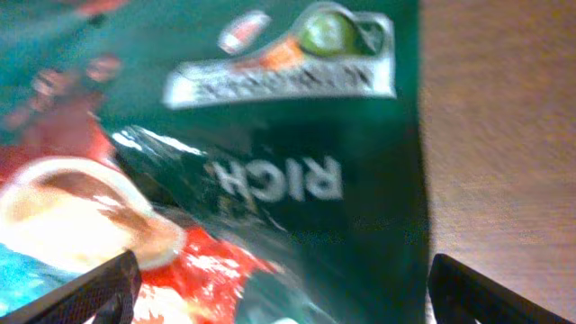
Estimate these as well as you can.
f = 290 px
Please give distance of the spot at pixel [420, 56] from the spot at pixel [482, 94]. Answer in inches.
about 1.4in
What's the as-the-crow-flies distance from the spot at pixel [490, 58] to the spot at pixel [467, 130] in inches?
about 1.4in
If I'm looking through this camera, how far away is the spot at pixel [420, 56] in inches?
about 5.6in
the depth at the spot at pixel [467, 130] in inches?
about 5.5in
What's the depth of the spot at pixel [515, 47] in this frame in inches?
about 5.3in
